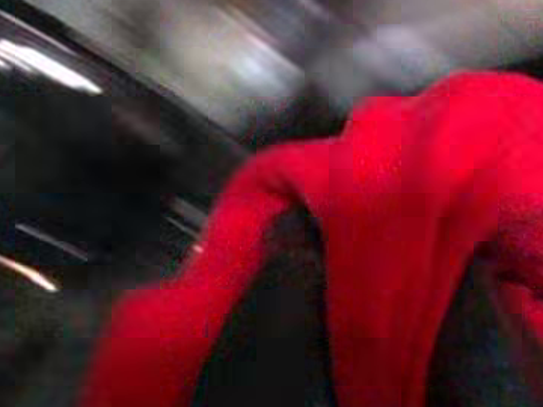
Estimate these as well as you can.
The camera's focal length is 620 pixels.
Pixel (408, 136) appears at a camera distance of 3 in.
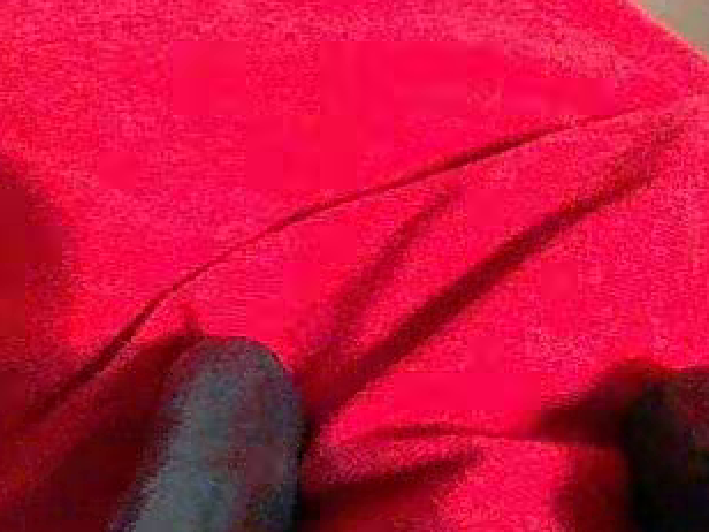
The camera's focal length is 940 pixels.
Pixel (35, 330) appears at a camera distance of 4 in.
